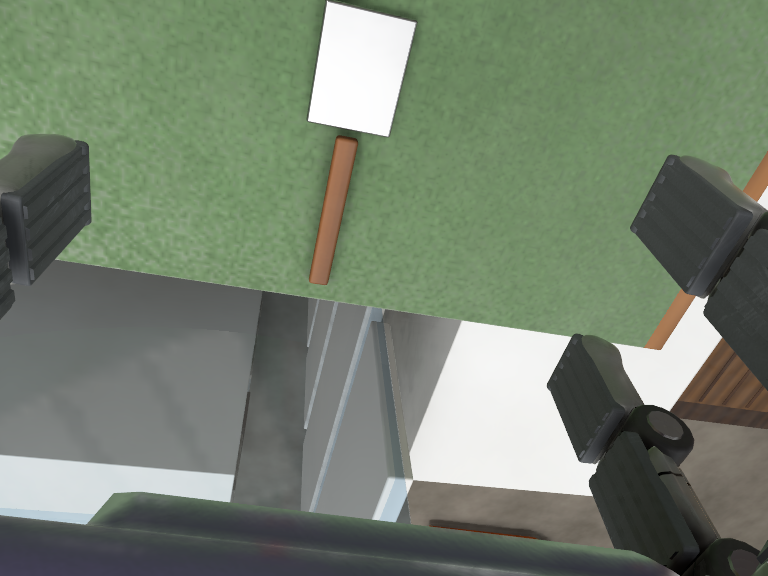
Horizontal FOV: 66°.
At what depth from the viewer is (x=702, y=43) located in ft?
0.990

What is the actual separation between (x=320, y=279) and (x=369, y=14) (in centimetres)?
15.1

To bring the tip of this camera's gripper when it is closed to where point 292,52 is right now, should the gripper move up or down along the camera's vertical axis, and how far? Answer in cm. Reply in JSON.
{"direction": "up", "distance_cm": 10.2}

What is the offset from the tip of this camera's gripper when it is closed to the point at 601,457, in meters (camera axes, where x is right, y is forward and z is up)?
(0.062, 0.007, -0.058)

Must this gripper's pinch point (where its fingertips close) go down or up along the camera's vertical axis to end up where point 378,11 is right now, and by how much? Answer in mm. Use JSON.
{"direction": "up", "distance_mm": 117}

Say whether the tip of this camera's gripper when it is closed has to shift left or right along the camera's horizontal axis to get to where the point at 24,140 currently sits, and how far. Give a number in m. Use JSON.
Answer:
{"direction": "left", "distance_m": 0.070}

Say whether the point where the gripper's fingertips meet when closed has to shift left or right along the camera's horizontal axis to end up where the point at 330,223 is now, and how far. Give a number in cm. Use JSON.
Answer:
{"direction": "left", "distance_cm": 2.5}

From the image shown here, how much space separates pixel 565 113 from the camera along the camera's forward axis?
0.317m

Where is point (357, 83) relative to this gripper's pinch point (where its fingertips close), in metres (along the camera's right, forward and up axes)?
(-0.008, 0.148, 0.090)

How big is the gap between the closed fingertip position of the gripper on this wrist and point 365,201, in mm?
193

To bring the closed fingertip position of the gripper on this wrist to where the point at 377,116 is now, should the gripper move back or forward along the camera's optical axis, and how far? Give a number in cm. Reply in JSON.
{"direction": "forward", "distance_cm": 15.9}

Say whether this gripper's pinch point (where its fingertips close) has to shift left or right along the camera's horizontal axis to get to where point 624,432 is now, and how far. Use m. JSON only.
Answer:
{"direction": "right", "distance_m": 0.061}

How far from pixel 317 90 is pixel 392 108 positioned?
0.129 ft

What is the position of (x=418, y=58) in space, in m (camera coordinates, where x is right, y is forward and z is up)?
(0.017, 0.294, 0.115)

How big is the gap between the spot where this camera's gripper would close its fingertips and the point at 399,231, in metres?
0.204

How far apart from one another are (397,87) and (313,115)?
45 millimetres

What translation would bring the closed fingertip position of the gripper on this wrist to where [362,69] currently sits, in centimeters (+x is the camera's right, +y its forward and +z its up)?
(-0.5, 14.4, 9.5)

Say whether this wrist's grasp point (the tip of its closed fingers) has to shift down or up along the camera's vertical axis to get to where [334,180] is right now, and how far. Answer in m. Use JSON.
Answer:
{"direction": "up", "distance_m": 0.045}

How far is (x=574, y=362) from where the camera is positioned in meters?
0.161

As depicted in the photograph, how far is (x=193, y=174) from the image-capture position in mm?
318
